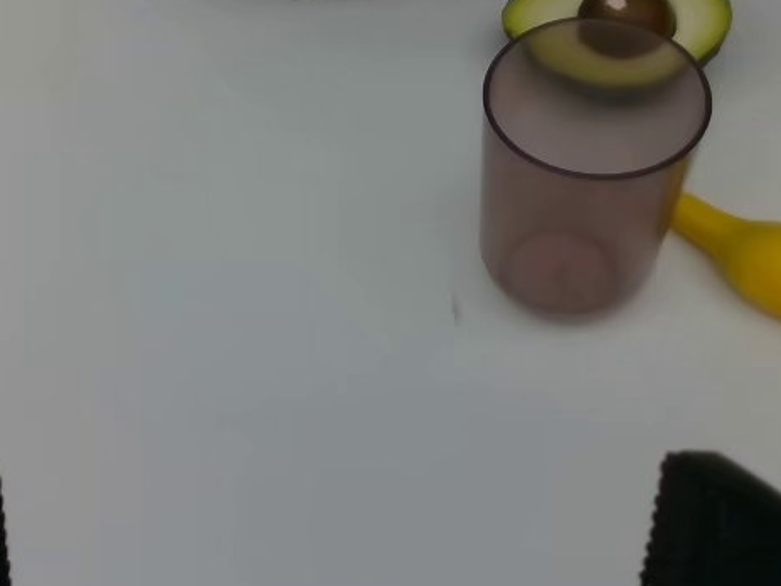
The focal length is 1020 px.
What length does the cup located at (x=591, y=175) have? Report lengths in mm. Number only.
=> 104
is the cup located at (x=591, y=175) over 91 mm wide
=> no
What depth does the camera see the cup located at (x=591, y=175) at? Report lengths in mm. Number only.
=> 295
